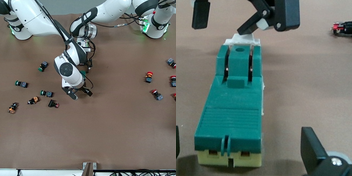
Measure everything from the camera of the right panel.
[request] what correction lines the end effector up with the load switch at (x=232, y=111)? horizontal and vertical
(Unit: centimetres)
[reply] 0.4cm left, then 2.7cm up
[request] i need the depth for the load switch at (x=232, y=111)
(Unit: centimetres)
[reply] 14.9cm
